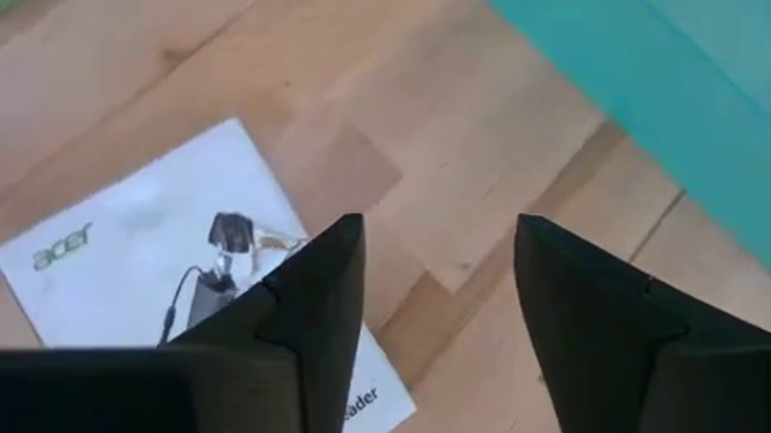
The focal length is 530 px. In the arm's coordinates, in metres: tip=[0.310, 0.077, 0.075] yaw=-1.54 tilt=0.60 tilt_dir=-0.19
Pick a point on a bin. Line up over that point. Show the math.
Bin: pixel (741, 42)
Going straight down, the gripper lands at: (391, 253)
Error right in the image ≈ 0.161 m
Error up in the image ≈ 0.096 m
Image right, in the arm's axes = (cos(yaw), sin(yaw)) = (cos(-1.54), sin(-1.54)) = (0.031, -1.000)
Image up, in the arm's axes = (-sin(yaw), cos(yaw)) = (1.000, 0.031)
Move = error right * image right + error up * image up = 0.161 * (0.031, -1.000) + 0.096 * (1.000, 0.031) = (0.101, -0.158) m
Goal = tip + move = (0.310, 0.077) + (0.101, -0.158) = (0.411, -0.081) m
Distance to move = sqrt(0.101^2 + (-0.158)^2) = 0.188 m
Lined up before moving (within 0.02 m)? 0.188 >= 0.02, so no
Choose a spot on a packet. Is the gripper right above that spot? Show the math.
Packet: pixel (162, 260)
Going straight down, the gripper lands at: (391, 253)
Error right in the image ≈ -0.076 m
Error up in the image ≈ -0.003 m
Image right, in the arm's axes = (cos(yaw), sin(yaw)) = (cos(-1.54), sin(-1.54)) = (0.031, -1.000)
Image up, in the arm's axes = (-sin(yaw), cos(yaw)) = (1.000, 0.031)
Move = error right * image right + error up * image up = -0.076 * (0.031, -1.000) + (-0.003) * (1.000, 0.031) = (-0.005, 0.076) m
Goal = tip + move = (0.310, 0.077) + (-0.005, 0.076) = (0.305, 0.153) m
Distance to move = sqrt((-0.005)^2 + 0.076^2) = 0.076 m
Lined up (within 0.02 m)? 0.076 >= 0.02, so no
